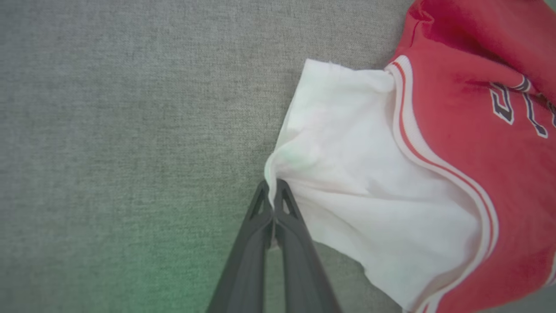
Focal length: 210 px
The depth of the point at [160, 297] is 9.5 centimetres.
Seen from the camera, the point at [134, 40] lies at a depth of 10.5 centimetres.
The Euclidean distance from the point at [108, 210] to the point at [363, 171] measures 12.6 centimetres.
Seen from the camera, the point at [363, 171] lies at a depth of 11.6 centimetres.
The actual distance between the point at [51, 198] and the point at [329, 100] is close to 14.2 centimetres.
